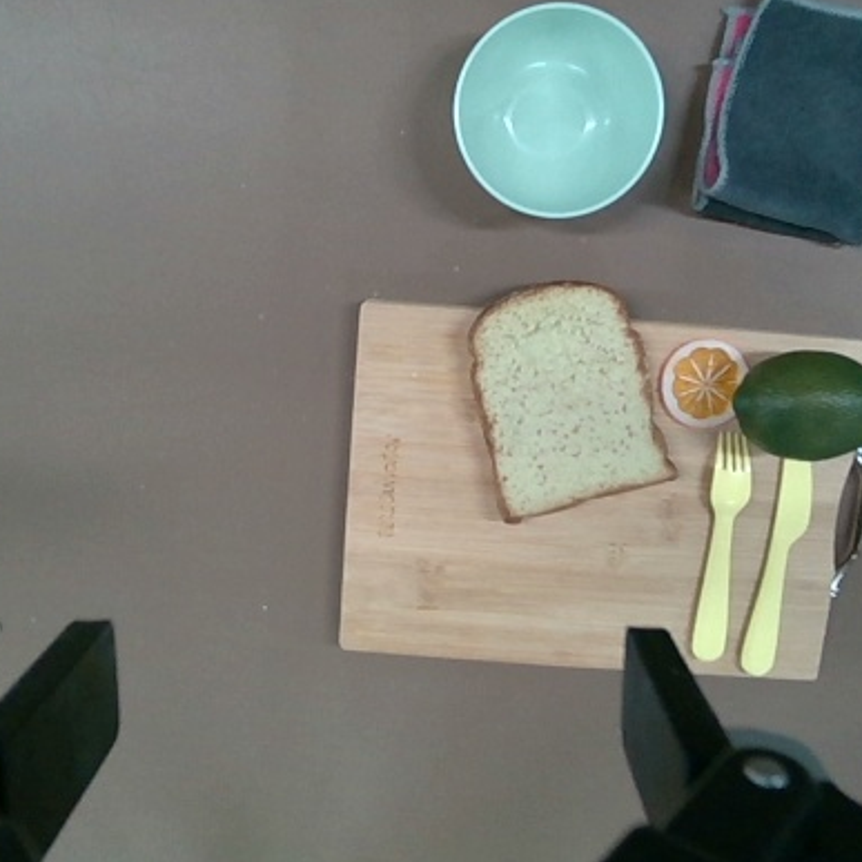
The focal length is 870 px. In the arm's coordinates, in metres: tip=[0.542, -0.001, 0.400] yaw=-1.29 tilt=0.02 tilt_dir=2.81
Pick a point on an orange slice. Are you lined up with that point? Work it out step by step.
Orange slice: pixel (704, 373)
Spot straight below the gripper: (418, 347)
Error right in the picture ≈ 0.183 m
Error up in the picture ≈ -0.017 m
Picture right, in the arm's axes = (cos(yaw), sin(yaw)) = (cos(-1.29), sin(-1.29)) = (0.277, -0.961)
Picture up, in the arm's axes = (-sin(yaw), cos(yaw)) = (0.961, 0.277)
Move = error right * picture right + error up * picture up = 0.183 * (0.277, -0.961) + (-0.017) * (0.961, 0.277) = (0.034, -0.181) m
Goal = tip + move = (0.542, -0.001) + (0.034, -0.181) = (0.576, -0.182) m
Distance to move = sqrt(0.034^2 + (-0.181)^2) = 0.184 m
Lined up (within 0.02 m)? 0.184 >= 0.02, so no
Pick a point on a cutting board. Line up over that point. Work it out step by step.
Cutting board: pixel (442, 580)
Spot straight below the gripper: (418, 347)
Error right in the picture ≈ 0.014 m
Error up in the picture ≈ -0.158 m
Picture right, in the arm's axes = (cos(yaw), sin(yaw)) = (cos(-1.29), sin(-1.29)) = (0.277, -0.961)
Picture up, in the arm's axes = (-sin(yaw), cos(yaw)) = (0.961, 0.277)
Move = error right * picture right + error up * picture up = 0.014 * (0.277, -0.961) + (-0.158) * (0.961, 0.277) = (-0.148, -0.057) m
Goal = tip + move = (0.542, -0.001) + (-0.148, -0.057) = (0.394, -0.058) m
Distance to move = sqrt((-0.148)^2 + (-0.057)^2) = 0.159 m
Lined up already (within 0.02 m)? 0.159 >= 0.02, so no
